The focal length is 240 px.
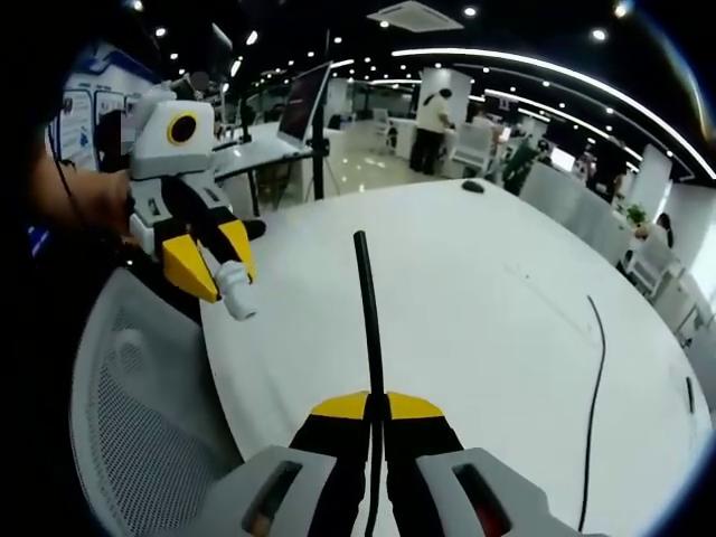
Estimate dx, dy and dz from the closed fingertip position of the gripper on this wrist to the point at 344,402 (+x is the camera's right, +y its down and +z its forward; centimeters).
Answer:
(-1.4, -1.1, -3.8)

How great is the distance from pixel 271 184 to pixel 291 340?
2536mm

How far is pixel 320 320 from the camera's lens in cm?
33.3

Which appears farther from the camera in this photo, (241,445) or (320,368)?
(320,368)

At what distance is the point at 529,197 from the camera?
2.856 ft

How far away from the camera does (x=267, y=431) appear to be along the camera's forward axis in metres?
0.21

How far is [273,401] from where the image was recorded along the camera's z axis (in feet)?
0.77

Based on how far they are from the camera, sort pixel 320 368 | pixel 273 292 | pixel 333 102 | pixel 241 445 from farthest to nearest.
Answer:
pixel 333 102, pixel 273 292, pixel 320 368, pixel 241 445

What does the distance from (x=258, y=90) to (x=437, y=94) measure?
3793 millimetres

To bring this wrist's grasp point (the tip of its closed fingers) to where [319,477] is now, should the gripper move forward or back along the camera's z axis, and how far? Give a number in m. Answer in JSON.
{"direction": "back", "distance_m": 0.082}

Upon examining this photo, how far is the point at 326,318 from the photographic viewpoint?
33.7 cm

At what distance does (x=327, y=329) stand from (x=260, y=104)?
5635 millimetres

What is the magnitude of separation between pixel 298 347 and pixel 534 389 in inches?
13.59

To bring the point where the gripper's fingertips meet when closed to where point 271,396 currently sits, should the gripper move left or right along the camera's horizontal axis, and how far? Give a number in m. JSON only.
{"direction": "left", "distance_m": 0.119}

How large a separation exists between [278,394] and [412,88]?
254.95 inches

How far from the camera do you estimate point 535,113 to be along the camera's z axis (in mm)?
3494

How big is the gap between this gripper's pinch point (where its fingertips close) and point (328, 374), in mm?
166

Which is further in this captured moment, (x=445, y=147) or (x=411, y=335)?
(x=445, y=147)

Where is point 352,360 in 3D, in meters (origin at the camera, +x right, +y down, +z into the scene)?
(-0.020, 0.106, 0.290)

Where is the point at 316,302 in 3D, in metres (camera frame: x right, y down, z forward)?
(-0.081, 0.038, 0.356)

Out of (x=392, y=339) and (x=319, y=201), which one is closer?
(x=392, y=339)

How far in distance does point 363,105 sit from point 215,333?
607.7cm

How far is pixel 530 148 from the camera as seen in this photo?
1727 millimetres

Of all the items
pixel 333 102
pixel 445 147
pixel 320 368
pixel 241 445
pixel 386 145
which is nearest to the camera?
pixel 241 445

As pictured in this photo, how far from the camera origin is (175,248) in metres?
0.10

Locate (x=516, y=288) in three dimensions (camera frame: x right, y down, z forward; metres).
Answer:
(0.305, 0.021, 0.421)

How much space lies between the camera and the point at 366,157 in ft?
12.34
